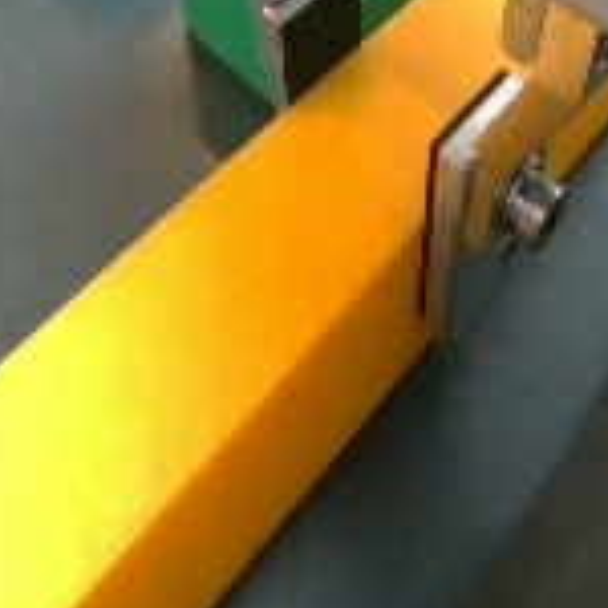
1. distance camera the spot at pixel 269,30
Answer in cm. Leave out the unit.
13.4
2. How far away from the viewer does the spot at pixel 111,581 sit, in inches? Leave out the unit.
3.7
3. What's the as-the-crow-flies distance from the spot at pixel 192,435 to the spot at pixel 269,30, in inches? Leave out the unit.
2.7
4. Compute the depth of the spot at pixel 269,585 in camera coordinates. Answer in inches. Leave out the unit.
5.1
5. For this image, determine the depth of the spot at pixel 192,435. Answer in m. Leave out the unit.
0.101
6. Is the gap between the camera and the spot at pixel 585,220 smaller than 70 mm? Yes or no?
no
